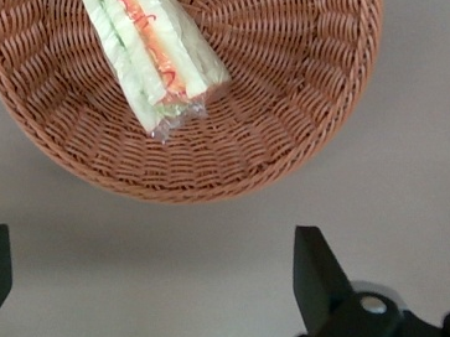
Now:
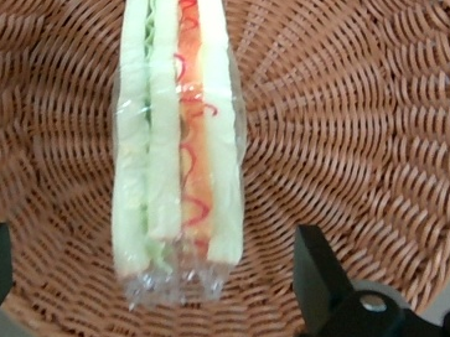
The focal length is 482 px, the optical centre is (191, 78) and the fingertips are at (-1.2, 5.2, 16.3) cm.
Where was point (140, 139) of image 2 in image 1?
[122, 57]
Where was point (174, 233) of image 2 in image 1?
[162, 94]
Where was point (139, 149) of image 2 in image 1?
[124, 63]
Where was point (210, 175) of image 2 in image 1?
[166, 53]
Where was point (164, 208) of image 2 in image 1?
[148, 85]
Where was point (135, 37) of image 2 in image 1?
[92, 0]
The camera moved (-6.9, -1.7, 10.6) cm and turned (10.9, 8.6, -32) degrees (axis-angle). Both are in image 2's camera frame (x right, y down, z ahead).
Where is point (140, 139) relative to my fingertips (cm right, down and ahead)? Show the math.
Match in image 1: (122, 57)
Lens distortion: small
Without the rotation = (122, 57) rotated by (-10.9, -8.6, 32) degrees = (47, 90)
Parallax in x = 47 − 140 = -93 px
Pixels from centre = 47 − 191 = -144 px
Depth = (focal length × move right − pixels from centre × move ahead) ÷ parallax = (482 × (-6.9) − (-144) × 10.6) ÷ (-93) = (-3325.8 − (-1526.4)) ÷ (-93) = -1799.4 ÷ (-93) = 19.3 cm
Right of the camera = (x − centre x) × depth ÷ focal length = (140 − 191) × 19.3 ÷ 482 = -2.0 cm
Down from the camera = (y − centre y) × depth ÷ focal length = (139 − 78) × 19.3 ÷ 482 = 2.4 cm
Offset = (right, down, depth) − fingertips = (-2.0, 2.4, 19.3) − (-1.2, 5.2, 16.3) = (-0.8, -2.8, 3.0) cm
Between the fingers? no
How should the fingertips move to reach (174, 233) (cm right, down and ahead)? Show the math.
Match in image 1: (162, 94)
Lens distortion: small
Without the rotation = (162, 94) rotated by (-10.9, -8.6, 32) degrees = (60, 145)
Parallax in x = 60 − 174 = -114 px
Pixels from centre = 60 − 191 = -131 px
Depth = (focal length × move right − pixels from centre × move ahead) ÷ parallax = (482 × (-6.9) − (-131) × 10.6) ÷ (-114) = (-3325.8 − (-1388.6)) ÷ (-114) = -1937.2 ÷ (-114) = 17.0 cm
Right of the camera = (x − centre x) × depth ÷ focal length = (174 − 191) × 17.0 ÷ 482 = -0.6 cm
Down from the camera = (y − centre y) × depth ÷ focal length = (233 − 78) × 17.0 ÷ 482 = 5.5 cm
Offset = (right, down, depth) − fingertips = (-0.6, 5.5, 17.0) − (-1.2, 5.2, 16.3) = (0.6, 0.3, 0.7) cm
Between the fingers? maybe
